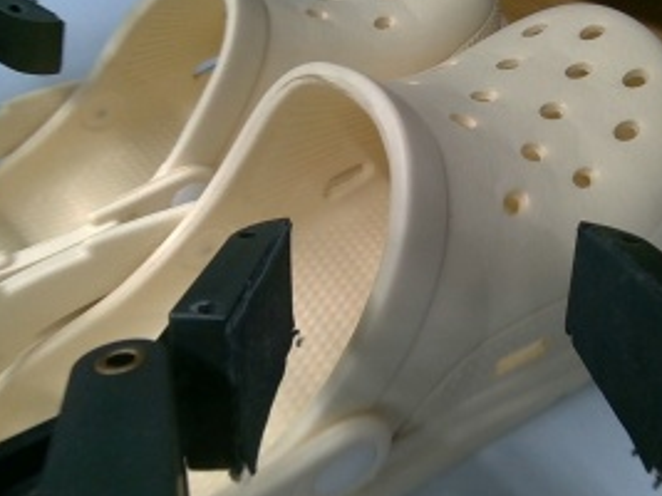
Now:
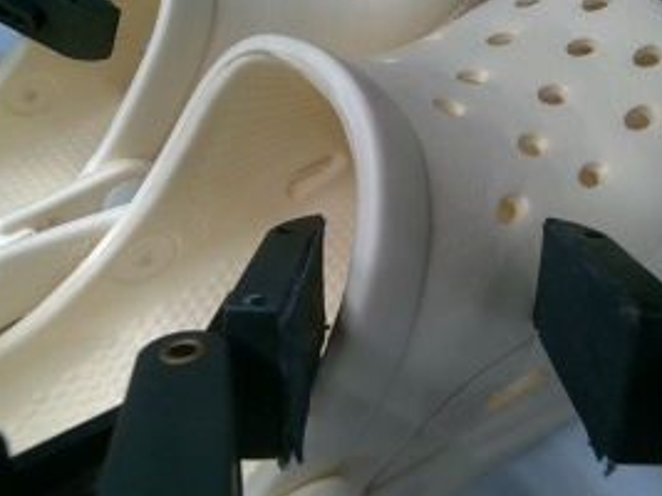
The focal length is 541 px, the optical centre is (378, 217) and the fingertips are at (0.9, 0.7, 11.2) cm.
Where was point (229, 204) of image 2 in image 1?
[277, 203]
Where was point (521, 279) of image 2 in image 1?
[523, 261]
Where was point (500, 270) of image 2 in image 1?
[506, 251]
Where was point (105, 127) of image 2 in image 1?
[170, 139]
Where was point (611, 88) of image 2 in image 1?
[603, 105]
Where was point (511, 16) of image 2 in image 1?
[518, 44]
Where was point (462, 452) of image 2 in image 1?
[475, 412]
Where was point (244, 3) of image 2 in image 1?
[291, 35]
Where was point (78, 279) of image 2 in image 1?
[151, 264]
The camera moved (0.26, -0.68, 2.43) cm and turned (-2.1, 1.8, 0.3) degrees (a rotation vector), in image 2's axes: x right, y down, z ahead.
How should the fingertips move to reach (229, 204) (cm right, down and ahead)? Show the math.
Match in image 1: (277, 203)
Lens distortion: small
Corrected for the turn = (277, 203) rotated by (2.1, -1.8, -0.3) degrees = (259, 184)
Disparity in x = 259 - 229 = 30 px
Pixels from centre = 259 - 378 = -119 px
Depth = (focal length * move right - pixels from centre * move ahead) / disparity = (541 * 0.26 - (-119) * 2.43) / 30 = (140.66 - (-289.17)) / 30 = 429.83 / 30 = 14.3 cm
Right of the camera = (x - centre x) * depth / focal length = (229 - 378) * 14.3 / 541 = -3.9 cm
Down from the camera = (y - centre y) * depth / focal length = (204 - 217) * 14.3 / 541 = -0.3 cm
Offset = (right, down, depth) - fingertips = (-3.9, -0.3, 14.3) - (0.9, 0.7, 11.2) = (-4.8, -1.0, 3.1) cm
Would closing now pinch that exact spot? no
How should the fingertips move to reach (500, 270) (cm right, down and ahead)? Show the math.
Match in image 1: (506, 251)
Lens distortion: small
Corrected for the turn = (506, 251) rotated by (2.1, -1.8, -0.3) degrees = (488, 230)
Disparity in y = 230 - 270 = -40 px
Pixels from centre = 230 - 217 = 13 px
Depth = (focal length * move down - pixels from centre * move ahead) / disparity = (541 * (-0.68) - 13 * 2.43) / (-40) = (-367.88 - 31.59) / (-40) = -399.47 / (-40) = 10.0 cm
Right of the camera = (x - centre x) * depth / focal length = (500 - 378) * 10.0 / 541 = 2.3 cm
Down from the camera = (y - centre y) * depth / focal length = (270 - 217) * 10.0 / 541 = 1.0 cm
Offset = (right, down, depth) - fingertips = (2.3, 1.0, 10.0) - (0.9, 0.7, 11.2) = (1.4, 0.3, -1.2) cm
Would closing now pinch that exact spot? yes
